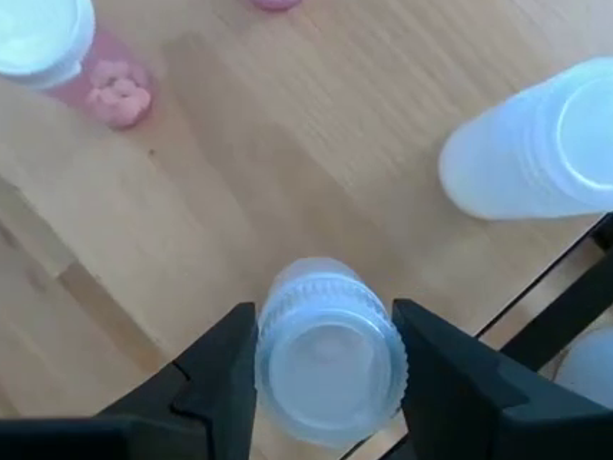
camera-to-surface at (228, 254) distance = 6 inches
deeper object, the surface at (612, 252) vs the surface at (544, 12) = The surface at (544, 12)
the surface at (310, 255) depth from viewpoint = 6 inches
